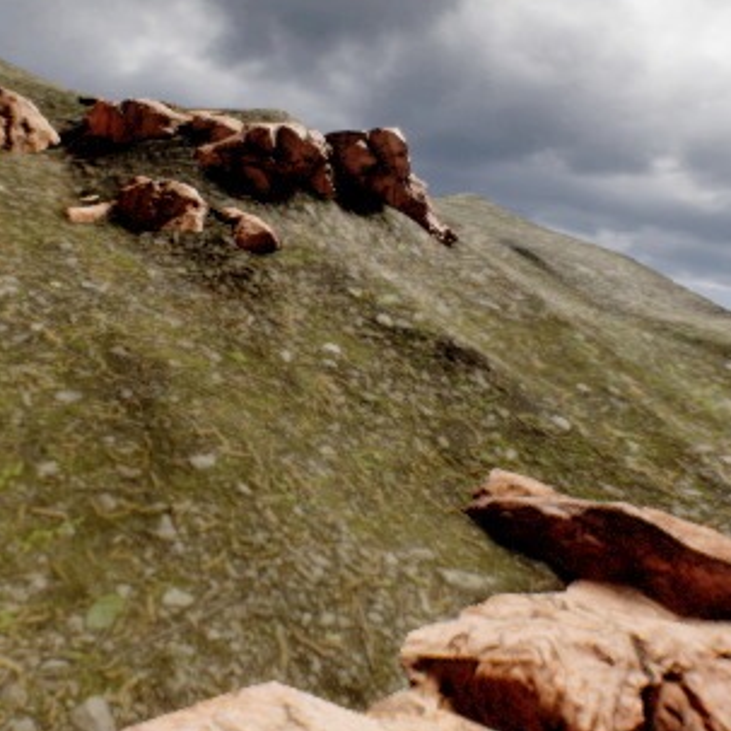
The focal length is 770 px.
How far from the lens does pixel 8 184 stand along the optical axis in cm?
5152

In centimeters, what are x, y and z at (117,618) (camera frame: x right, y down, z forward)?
(-806, 786, 2730)

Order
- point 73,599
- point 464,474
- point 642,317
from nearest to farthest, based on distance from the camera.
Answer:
point 73,599, point 464,474, point 642,317

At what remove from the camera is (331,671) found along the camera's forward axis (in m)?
28.2

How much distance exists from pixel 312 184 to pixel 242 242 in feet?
40.9

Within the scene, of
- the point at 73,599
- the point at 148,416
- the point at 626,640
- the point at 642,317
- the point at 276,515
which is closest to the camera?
the point at 73,599

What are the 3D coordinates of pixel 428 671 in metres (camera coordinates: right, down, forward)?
(2.13, 9.99, 28.95)

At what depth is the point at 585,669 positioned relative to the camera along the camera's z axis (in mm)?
28941

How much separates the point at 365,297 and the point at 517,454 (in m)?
15.4

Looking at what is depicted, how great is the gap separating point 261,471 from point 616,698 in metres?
15.8

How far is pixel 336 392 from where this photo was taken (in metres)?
44.1

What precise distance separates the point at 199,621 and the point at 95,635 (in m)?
3.31

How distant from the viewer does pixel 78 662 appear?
2566cm

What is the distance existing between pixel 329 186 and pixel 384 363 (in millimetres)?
20891

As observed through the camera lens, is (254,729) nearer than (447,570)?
Yes

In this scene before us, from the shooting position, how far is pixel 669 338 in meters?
71.8

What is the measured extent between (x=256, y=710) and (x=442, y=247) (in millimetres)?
51889

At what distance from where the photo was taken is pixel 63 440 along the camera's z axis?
1312 inches

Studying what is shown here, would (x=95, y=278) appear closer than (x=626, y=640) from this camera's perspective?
No

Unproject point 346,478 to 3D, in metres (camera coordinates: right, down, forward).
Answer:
(-0.89, 4.89, 37.65)

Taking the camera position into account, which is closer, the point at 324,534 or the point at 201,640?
the point at 201,640

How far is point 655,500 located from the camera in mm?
44431

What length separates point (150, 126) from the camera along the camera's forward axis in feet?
207
